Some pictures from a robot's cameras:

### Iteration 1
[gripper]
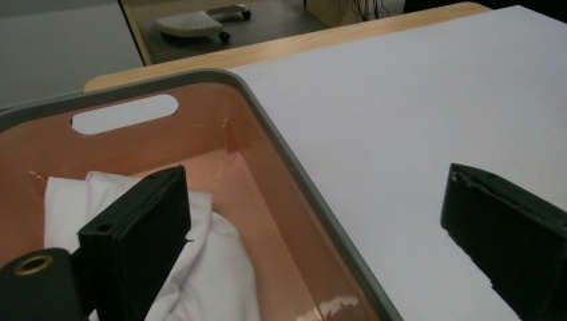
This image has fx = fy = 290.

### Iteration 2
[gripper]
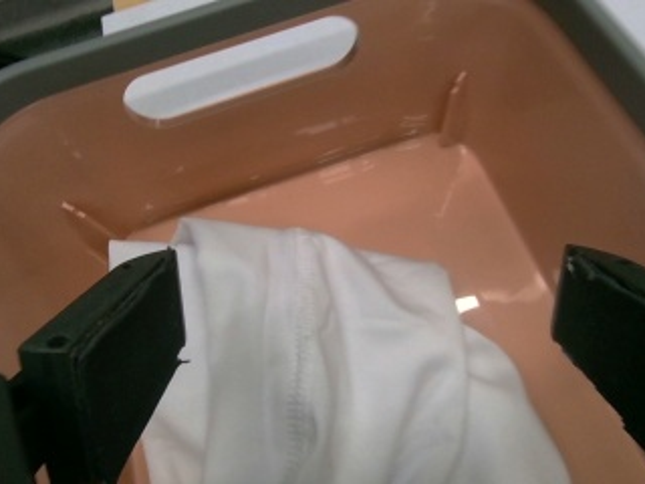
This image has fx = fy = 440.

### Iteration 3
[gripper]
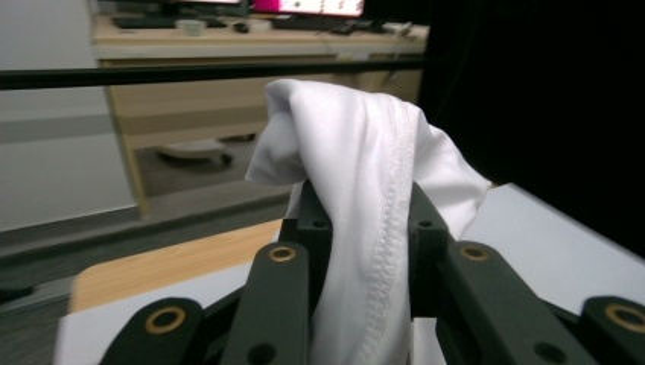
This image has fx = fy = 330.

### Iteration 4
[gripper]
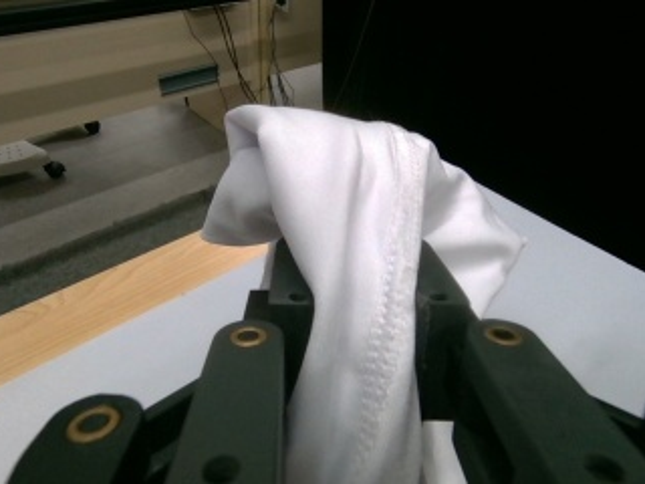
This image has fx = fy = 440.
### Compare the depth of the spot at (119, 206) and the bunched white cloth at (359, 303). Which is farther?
The spot at (119, 206)

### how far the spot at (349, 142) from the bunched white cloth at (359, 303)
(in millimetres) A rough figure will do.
Roughly 36 mm

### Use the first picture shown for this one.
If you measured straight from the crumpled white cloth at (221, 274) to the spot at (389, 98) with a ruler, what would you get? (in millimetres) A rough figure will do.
Roughly 299 mm

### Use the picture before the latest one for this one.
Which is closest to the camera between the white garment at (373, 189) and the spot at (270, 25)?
The white garment at (373, 189)

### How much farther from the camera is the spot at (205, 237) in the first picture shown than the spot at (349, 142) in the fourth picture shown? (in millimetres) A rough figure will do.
101 mm

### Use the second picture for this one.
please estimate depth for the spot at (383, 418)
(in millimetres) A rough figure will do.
Roughly 122 mm

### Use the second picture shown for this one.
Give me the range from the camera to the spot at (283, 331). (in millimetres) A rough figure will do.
Roughly 121 mm

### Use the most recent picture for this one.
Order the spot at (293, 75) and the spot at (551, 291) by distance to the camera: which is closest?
The spot at (551, 291)

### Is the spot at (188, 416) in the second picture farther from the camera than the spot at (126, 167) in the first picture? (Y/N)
N

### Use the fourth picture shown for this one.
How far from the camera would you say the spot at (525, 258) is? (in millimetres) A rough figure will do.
Roughly 482 mm

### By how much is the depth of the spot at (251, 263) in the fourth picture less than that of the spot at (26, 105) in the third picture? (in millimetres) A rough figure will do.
618 mm

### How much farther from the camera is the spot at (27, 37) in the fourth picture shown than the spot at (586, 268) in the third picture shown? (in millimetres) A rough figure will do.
526 mm

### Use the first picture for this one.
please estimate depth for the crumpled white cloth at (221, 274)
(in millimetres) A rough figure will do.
Roughly 186 mm

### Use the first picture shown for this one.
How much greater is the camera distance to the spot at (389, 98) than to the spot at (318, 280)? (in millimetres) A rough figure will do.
Roughly 187 mm

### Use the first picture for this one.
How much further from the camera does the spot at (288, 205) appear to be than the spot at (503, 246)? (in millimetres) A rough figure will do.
Roughly 132 mm

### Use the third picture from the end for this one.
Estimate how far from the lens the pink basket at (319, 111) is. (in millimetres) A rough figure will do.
Roughly 180 mm

